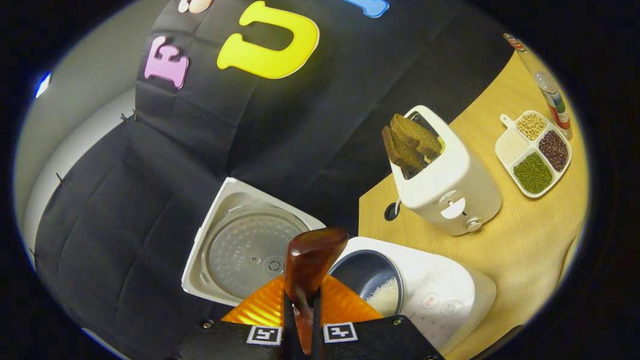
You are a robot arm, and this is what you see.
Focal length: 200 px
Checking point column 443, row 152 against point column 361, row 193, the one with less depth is point column 443, row 152.
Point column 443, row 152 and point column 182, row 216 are 111.6 cm apart.
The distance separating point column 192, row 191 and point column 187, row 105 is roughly 54.2 cm.
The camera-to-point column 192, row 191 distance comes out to 89.1 cm.
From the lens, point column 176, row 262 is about 65.2 cm away.
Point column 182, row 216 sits 81.9 cm from the camera.
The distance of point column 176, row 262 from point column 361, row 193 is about 96.8 cm.
